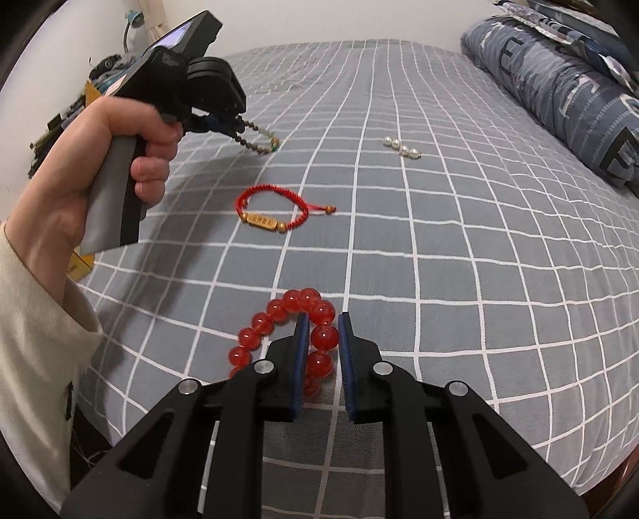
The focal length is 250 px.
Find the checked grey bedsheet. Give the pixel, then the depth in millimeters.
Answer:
(438, 259), 173 millimeters

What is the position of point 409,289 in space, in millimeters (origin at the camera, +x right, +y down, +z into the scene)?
(57, 20, 161)

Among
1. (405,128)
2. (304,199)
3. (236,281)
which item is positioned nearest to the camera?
(236,281)

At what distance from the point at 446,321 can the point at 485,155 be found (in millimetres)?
254

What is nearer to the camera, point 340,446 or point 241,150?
point 340,446

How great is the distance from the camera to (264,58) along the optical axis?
2.390 ft

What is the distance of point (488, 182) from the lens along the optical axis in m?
0.22

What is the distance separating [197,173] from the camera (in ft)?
0.89

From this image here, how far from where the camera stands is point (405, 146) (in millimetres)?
252

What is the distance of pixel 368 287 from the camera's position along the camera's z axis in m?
0.16

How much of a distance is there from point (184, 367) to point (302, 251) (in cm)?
12.1

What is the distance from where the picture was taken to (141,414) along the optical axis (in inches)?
4.30

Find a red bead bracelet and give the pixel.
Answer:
(323,335)

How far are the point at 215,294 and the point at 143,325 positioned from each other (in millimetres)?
73

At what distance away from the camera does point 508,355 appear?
4.80 inches

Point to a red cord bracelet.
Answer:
[280,207]

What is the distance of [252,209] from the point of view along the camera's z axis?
21.4 centimetres

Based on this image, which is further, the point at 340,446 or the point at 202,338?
the point at 202,338

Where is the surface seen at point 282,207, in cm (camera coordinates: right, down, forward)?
(-3.9, -4.7, 21.2)

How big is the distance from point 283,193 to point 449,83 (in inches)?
26.31
